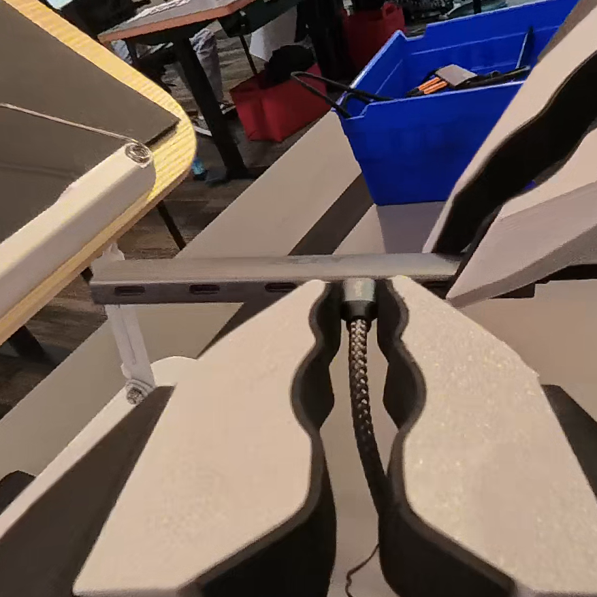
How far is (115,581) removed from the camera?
64 millimetres

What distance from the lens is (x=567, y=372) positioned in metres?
0.31

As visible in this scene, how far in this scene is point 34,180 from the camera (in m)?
0.28

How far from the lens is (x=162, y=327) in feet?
1.63

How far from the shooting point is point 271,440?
0.08 meters

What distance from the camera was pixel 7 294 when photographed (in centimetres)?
23.4
